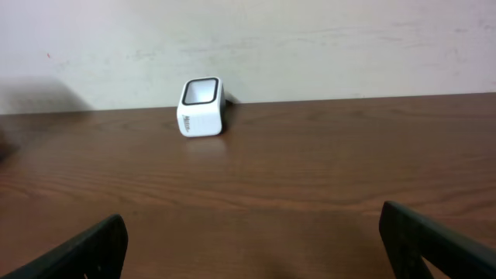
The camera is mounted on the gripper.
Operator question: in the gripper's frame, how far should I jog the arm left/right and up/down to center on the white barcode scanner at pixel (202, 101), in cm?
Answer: 8.9 cm left; 7.1 cm down
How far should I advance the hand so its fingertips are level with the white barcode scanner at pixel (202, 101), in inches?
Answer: 16.3 in
